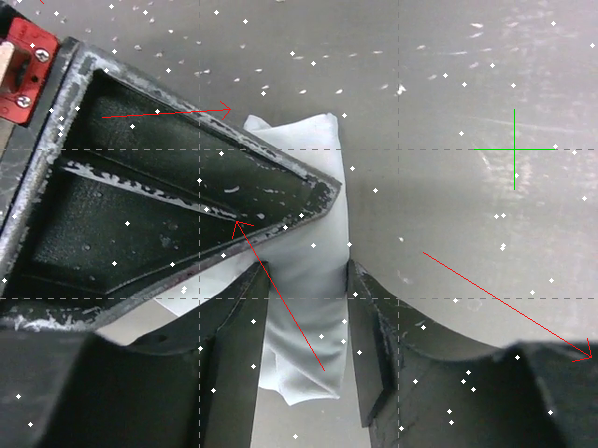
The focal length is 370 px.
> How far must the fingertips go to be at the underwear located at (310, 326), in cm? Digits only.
2.4
